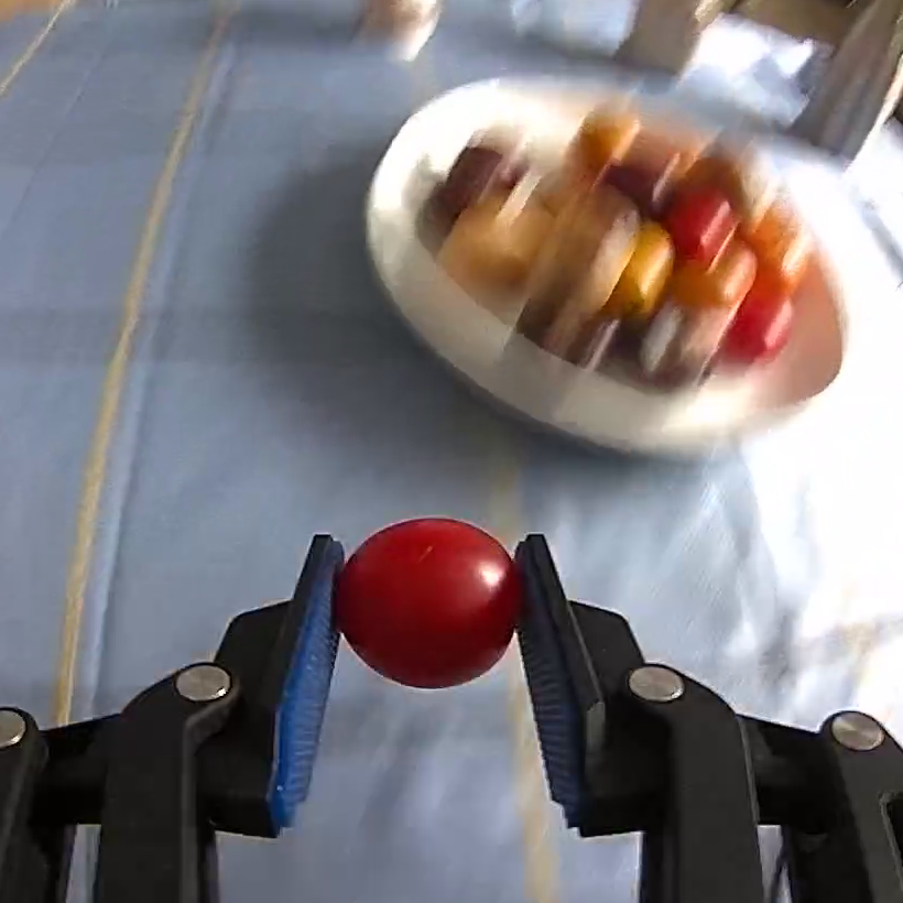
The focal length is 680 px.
how wide would u say the red tomato at (426, 600) is
=> 1.2 inches.
Is the red tomato at (426, 600) farther from the camera than the white plate, or is it the other way around?
=> The white plate.
